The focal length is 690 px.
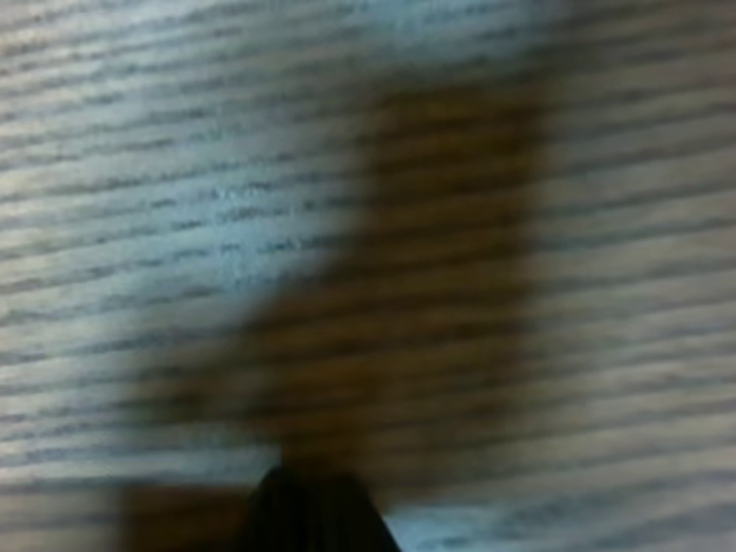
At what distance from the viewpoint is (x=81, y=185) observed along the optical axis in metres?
0.091

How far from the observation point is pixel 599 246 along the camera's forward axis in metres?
0.093

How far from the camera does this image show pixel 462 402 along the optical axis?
0.098m

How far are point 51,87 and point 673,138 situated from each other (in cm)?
8.2

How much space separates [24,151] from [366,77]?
4.8cm

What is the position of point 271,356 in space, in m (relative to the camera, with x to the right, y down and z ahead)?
(-0.014, 0.011, 0.096)

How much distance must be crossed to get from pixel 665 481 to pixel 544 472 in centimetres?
1.7

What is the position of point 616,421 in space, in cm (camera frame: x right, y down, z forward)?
(3.4, 2.0, 9.9)

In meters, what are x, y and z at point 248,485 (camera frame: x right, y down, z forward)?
(-0.018, 0.031, 0.100)

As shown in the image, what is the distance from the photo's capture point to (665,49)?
0.088 m

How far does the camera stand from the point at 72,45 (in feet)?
0.286

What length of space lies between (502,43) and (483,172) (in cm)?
1.6

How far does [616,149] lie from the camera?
91 mm

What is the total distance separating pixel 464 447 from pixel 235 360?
0.035 metres

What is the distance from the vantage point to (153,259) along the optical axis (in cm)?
9.3

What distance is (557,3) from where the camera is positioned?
8.7 cm

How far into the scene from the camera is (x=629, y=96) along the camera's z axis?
89mm

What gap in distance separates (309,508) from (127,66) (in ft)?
0.212
